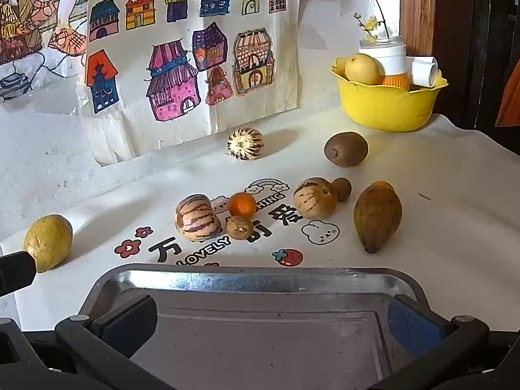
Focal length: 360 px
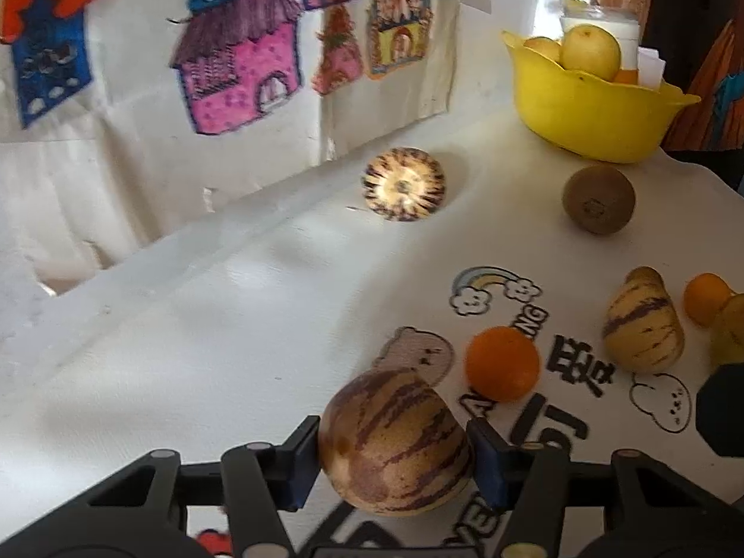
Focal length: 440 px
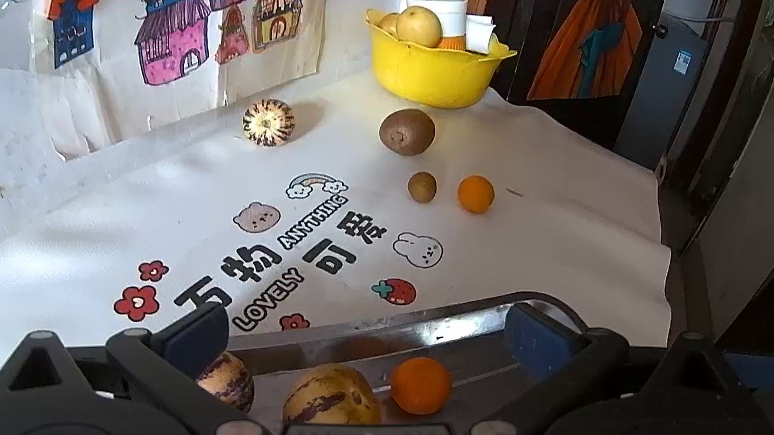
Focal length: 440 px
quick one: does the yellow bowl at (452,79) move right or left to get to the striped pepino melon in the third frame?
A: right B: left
B
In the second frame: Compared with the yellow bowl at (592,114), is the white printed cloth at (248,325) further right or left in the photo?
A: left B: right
A
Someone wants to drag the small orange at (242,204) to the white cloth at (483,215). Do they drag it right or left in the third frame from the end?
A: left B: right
B
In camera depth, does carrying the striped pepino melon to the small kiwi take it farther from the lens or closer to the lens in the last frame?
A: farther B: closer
A
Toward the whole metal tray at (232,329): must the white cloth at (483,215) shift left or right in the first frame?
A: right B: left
B
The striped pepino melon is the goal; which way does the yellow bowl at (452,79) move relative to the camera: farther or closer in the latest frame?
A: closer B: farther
A
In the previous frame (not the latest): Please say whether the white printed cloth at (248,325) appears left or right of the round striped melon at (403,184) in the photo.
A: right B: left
B
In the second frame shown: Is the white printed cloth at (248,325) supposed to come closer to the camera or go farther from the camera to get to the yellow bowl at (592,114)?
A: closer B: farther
B
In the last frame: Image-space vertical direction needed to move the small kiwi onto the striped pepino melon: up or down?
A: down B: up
A
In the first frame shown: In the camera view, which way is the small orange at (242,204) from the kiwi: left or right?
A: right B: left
B
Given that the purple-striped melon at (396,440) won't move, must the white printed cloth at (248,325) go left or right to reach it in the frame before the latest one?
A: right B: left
A
